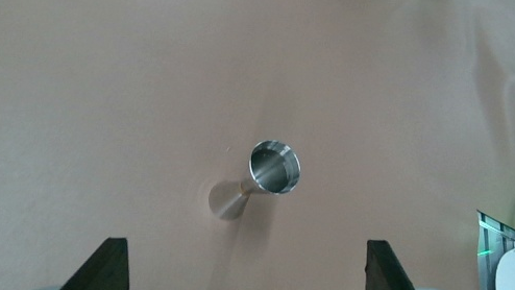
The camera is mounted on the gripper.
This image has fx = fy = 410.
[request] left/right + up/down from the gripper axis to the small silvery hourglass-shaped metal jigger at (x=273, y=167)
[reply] Right: 0.4 in / down: 0.9 in.
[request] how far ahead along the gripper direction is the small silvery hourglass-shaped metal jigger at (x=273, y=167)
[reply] Roughly 7.9 in.
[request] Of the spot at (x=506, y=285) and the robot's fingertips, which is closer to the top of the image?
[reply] The robot's fingertips.
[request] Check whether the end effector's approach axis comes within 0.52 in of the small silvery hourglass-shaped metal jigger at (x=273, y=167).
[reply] nope
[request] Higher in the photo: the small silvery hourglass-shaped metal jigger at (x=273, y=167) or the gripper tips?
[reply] The small silvery hourglass-shaped metal jigger at (x=273, y=167).
